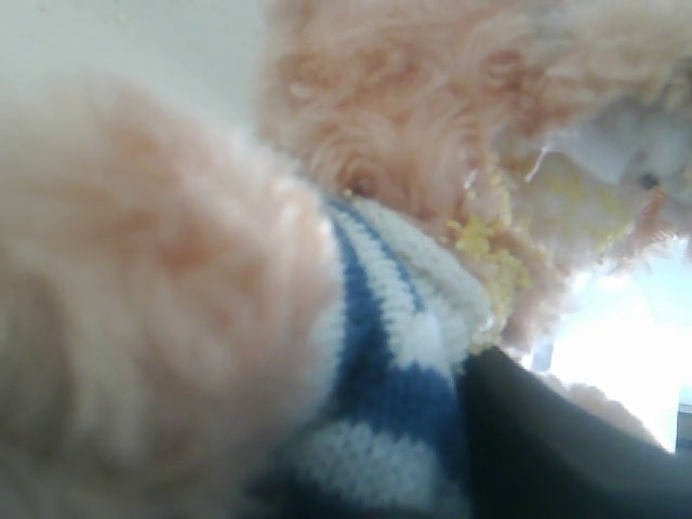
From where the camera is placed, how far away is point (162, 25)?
0.217 meters

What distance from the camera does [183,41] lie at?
225 mm

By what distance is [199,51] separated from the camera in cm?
23.2
